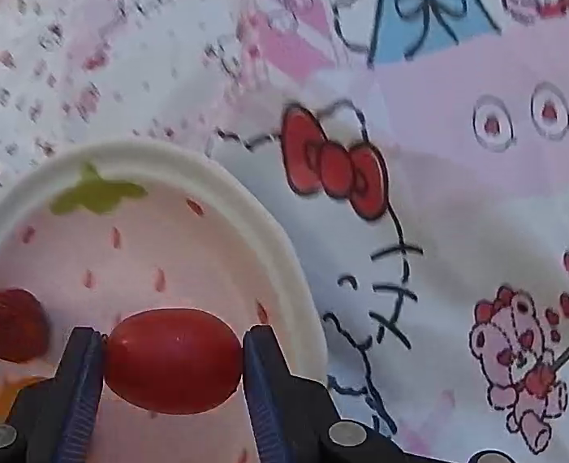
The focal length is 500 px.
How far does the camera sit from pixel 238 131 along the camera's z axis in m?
0.187

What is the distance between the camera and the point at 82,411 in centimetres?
9.0

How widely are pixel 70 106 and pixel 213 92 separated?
0.083 metres

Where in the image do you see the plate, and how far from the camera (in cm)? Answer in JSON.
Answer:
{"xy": [160, 162], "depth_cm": 19.1}

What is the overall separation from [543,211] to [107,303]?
177 mm

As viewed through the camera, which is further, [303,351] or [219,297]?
[219,297]

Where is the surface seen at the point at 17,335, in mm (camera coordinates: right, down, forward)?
(-114, 47, 193)

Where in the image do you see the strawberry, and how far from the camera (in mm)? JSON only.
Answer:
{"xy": [2, 324], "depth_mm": 190}

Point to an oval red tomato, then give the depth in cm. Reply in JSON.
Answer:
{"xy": [175, 361], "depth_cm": 11.3}

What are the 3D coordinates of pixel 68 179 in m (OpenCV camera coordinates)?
(-0.096, -0.024, 0.209)

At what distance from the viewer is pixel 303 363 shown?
0.154 metres

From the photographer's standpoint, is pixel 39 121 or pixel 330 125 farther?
pixel 39 121

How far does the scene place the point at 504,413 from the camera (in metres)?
0.140

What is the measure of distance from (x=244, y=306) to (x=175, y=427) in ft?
0.187

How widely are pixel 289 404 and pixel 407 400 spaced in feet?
0.248

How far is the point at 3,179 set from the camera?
0.229m

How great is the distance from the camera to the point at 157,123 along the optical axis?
20.4 centimetres

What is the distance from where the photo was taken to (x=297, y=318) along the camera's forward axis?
0.159 meters

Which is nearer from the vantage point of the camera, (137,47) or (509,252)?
(509,252)

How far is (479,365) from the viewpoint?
0.147 m
